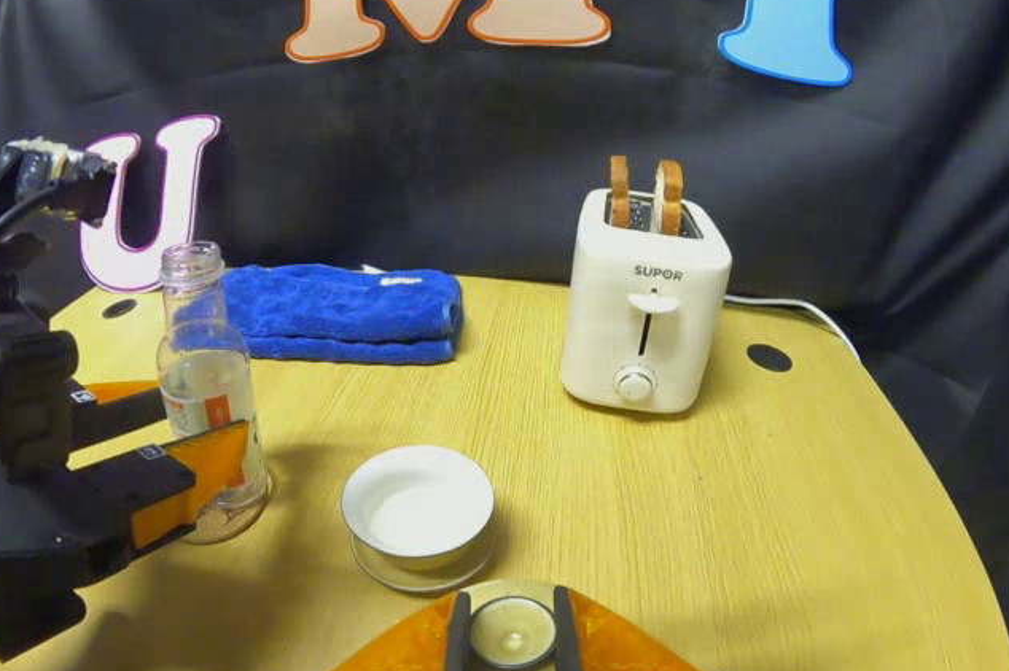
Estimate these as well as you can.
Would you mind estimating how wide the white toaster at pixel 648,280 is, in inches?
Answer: Something like 4.7 in.
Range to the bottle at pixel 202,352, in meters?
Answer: Somewhere near 0.248 m.
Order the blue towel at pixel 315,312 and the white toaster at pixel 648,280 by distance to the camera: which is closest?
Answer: The closer one is the white toaster.
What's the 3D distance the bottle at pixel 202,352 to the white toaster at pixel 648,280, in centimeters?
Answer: It's about 30.7 cm.
